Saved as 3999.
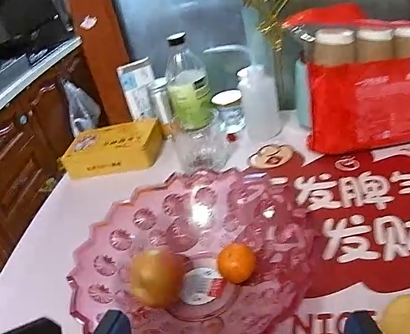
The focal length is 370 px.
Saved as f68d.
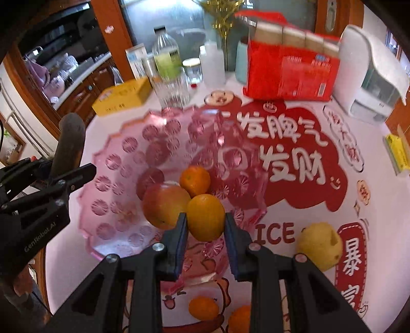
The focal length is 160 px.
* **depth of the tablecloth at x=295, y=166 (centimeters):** 25.0
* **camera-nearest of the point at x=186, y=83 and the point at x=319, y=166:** point at x=319, y=166
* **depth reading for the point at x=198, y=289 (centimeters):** 17.9
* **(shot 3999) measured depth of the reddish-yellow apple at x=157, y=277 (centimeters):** 37.7
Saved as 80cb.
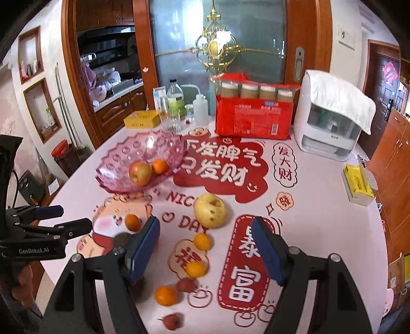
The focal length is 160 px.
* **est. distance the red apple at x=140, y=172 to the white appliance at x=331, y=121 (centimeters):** 60.9
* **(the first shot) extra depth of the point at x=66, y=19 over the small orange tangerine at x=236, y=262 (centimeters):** 166.6
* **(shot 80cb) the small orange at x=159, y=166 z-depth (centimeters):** 41.9
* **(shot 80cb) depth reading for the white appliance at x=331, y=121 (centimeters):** 37.2
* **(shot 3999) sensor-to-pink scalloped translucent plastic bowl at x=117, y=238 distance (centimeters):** 44.8
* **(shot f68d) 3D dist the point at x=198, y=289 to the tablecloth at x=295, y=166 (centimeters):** 25.5
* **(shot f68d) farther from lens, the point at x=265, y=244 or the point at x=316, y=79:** point at x=316, y=79
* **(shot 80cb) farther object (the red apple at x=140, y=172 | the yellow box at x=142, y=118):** yellow box
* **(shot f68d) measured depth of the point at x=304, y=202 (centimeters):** 21.8
